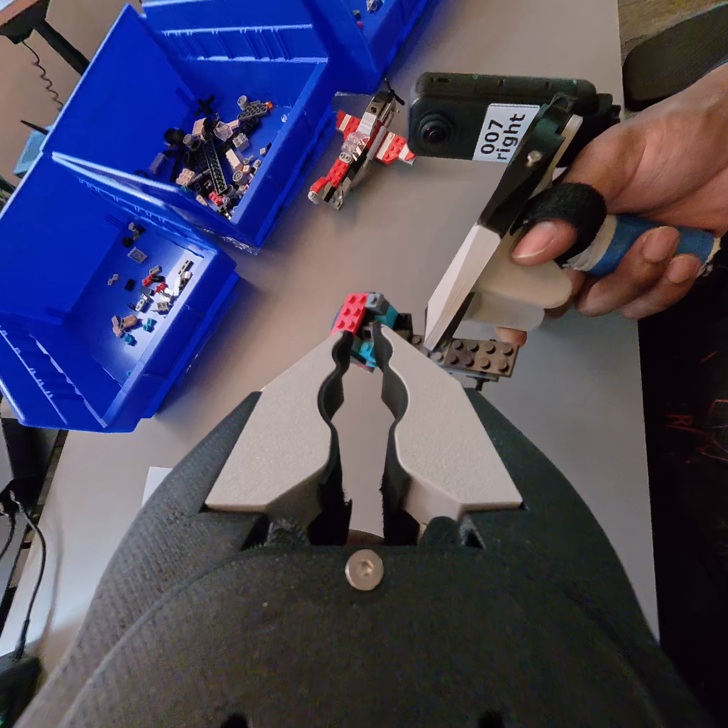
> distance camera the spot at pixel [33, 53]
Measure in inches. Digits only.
66.6
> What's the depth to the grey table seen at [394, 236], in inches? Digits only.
11.6
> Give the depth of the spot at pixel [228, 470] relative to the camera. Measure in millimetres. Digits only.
71
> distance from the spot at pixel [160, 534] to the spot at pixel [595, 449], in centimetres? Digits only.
24.0
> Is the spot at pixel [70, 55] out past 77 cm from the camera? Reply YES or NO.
YES
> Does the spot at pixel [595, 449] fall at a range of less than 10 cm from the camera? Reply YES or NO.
NO
